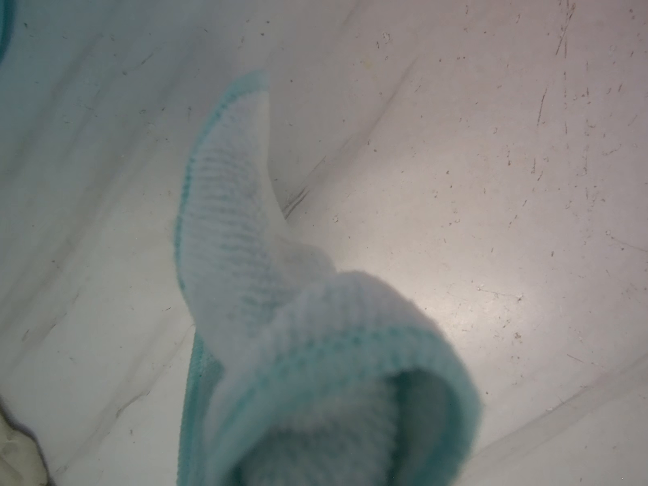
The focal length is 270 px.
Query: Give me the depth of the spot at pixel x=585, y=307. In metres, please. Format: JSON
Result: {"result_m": 0.185}
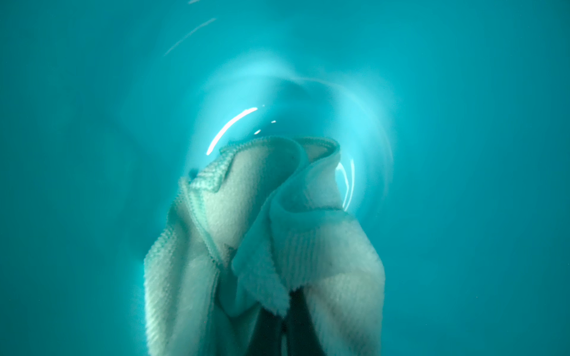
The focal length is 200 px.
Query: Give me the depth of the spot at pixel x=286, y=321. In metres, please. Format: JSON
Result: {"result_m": 0.069}
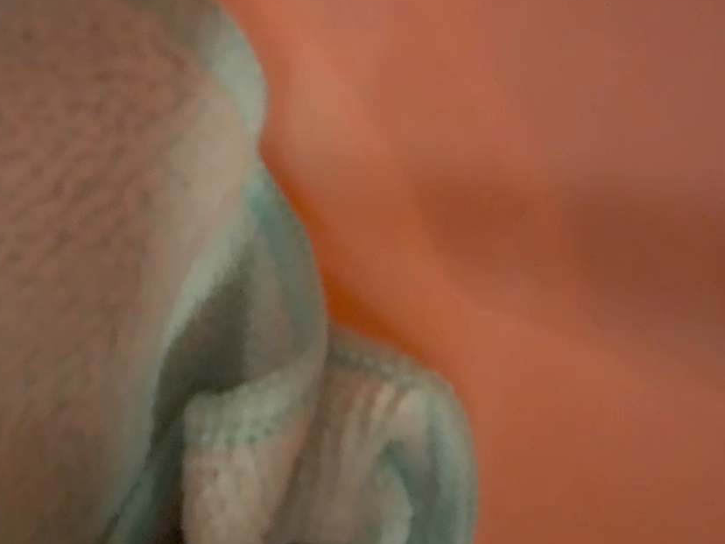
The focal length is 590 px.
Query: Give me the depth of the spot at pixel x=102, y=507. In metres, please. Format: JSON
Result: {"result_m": 0.084}
